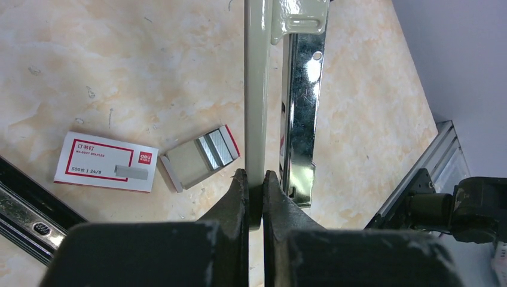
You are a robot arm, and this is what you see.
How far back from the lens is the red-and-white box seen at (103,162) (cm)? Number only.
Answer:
20
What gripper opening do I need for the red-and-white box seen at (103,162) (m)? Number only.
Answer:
0.04
